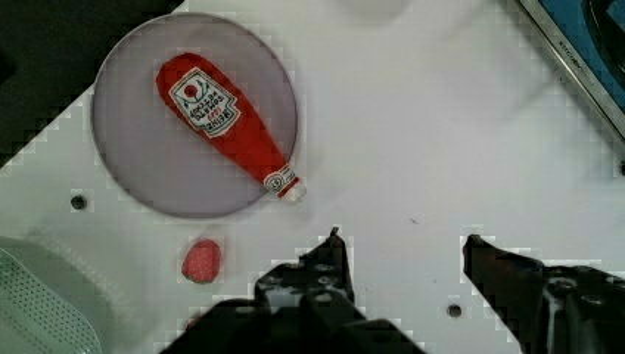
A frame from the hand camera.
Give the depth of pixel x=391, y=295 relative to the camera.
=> I'd estimate 53.9 centimetres.
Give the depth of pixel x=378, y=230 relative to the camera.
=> I'd estimate 53.9 centimetres.
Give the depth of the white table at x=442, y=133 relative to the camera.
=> I'd estimate 54.0 centimetres.
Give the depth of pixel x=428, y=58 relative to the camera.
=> I'd estimate 53.9 centimetres.
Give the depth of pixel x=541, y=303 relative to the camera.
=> I'd estimate 13.0 centimetres.
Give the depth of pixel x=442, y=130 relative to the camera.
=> I'd estimate 54.0 centimetres.
